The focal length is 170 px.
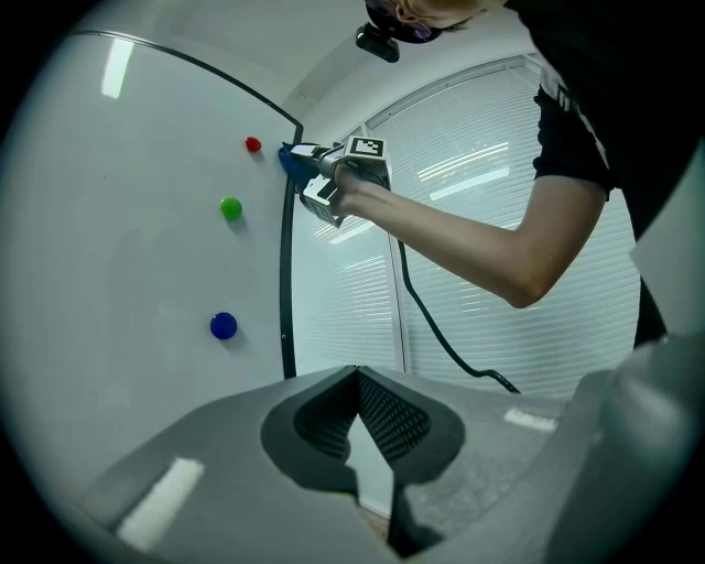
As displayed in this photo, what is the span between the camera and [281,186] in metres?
0.256

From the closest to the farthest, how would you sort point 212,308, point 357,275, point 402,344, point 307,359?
point 212,308 < point 402,344 < point 357,275 < point 307,359

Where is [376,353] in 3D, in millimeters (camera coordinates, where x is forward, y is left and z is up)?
(659, -91, -297)

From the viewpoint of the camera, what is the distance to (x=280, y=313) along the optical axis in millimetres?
220

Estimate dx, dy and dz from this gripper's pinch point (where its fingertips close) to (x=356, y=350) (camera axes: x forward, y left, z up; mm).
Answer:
(616, -1, -262)

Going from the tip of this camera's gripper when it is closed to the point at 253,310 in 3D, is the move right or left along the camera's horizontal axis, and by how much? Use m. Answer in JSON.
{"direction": "left", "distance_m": 0.135}

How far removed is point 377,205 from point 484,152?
624 millimetres

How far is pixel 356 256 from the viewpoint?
775 millimetres

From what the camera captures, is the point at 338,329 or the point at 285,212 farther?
the point at 338,329

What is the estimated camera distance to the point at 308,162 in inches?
10.15

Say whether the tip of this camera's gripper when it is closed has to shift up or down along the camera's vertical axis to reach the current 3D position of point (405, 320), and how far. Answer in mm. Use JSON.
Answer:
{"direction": "down", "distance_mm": 90}

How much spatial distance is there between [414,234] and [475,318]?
41.9cm

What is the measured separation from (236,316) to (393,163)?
871 millimetres

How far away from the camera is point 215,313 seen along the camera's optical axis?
149mm

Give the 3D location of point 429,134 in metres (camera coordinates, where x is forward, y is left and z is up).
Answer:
(0.580, -0.345, 0.682)

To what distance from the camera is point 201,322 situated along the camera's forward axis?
13.5cm

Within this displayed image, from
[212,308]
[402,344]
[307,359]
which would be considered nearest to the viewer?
[212,308]

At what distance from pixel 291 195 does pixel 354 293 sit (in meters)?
0.547

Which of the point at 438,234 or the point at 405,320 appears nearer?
the point at 438,234

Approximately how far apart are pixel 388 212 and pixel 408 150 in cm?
69.0

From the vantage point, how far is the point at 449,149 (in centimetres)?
52.5

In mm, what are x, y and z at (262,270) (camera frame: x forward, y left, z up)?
(210, 125, 16)

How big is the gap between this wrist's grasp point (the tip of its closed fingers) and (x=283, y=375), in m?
0.157

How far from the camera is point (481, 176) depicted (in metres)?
0.454

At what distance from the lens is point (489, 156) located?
0.428 m

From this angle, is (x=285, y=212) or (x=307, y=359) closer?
(x=285, y=212)

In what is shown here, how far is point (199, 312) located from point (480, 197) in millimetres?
760
